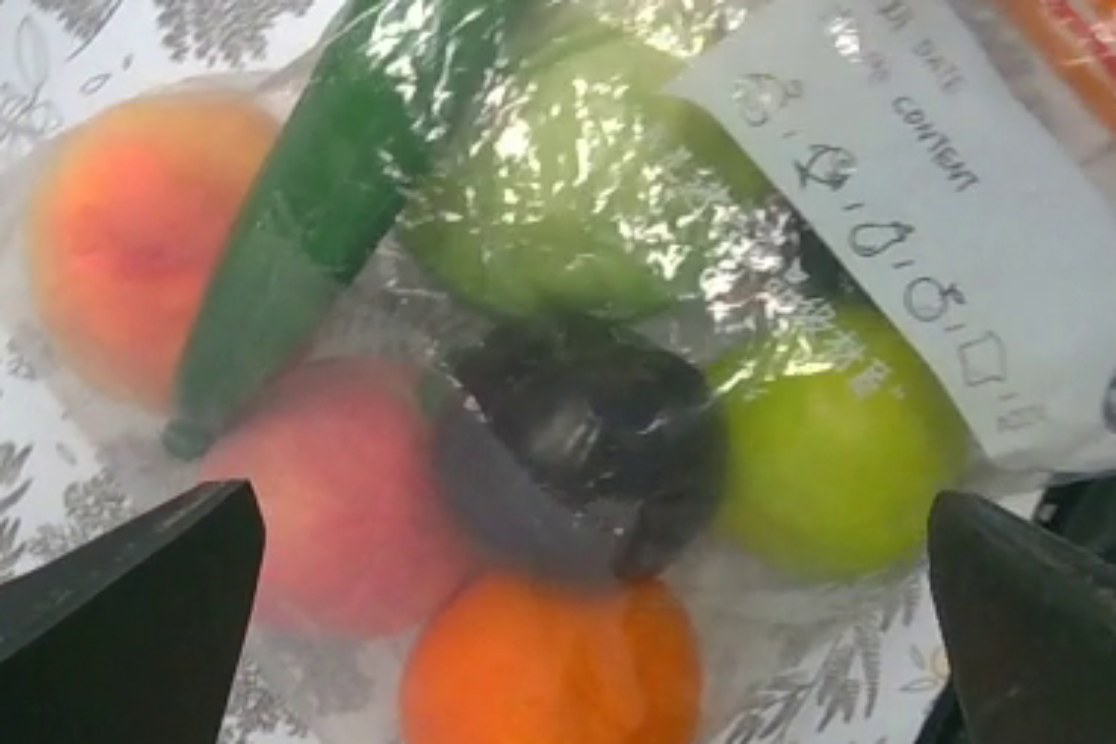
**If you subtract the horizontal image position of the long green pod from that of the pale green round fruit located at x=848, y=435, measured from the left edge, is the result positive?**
yes

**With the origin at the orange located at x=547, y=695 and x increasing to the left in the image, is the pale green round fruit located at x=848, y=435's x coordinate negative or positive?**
negative

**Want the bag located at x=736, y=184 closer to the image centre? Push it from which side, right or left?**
right

